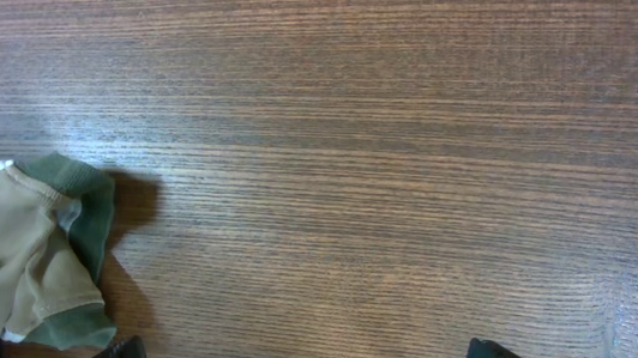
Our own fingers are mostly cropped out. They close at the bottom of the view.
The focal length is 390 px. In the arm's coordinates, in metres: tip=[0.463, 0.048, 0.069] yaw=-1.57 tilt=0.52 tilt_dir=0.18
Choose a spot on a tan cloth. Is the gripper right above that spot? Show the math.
Tan cloth: pixel (13, 277)
Where the gripper would land: (334, 307)
Error right in the picture ≈ -0.140 m
Error up in the picture ≈ 0.012 m
Picture right, in the arm's axes = (cos(yaw), sin(yaw)) = (cos(-1.57), sin(-1.57)) = (0.001, -1.000)
Picture up, in the arm's axes = (-sin(yaw), cos(yaw)) = (1.000, 0.001)
Move = error right × picture right + error up × picture up = -0.140 × (0.001, -1.000) + 0.012 × (1.000, 0.001) = (0.012, 0.140) m
New position = tip + move = (0.463, 0.048) + (0.012, 0.140) = (0.475, 0.188) m
Distance to move = √(0.012² + 0.140²) = 0.141 m
Lined up (within 0.02 m)? 0.141 ≥ 0.02, so no
